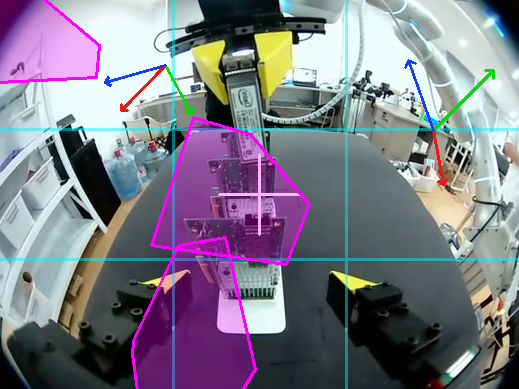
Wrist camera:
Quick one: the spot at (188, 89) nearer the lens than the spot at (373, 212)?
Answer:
No
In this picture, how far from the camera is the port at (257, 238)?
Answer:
0.11 meters
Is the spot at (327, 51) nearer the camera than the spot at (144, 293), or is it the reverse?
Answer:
The spot at (144, 293)
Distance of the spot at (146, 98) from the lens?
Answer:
2.23 meters
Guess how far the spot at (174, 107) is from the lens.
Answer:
2.71 meters
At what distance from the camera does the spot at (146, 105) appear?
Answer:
2.05 meters
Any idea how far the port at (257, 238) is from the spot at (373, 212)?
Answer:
0.32 meters
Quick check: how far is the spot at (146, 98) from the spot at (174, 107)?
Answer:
0.56 meters
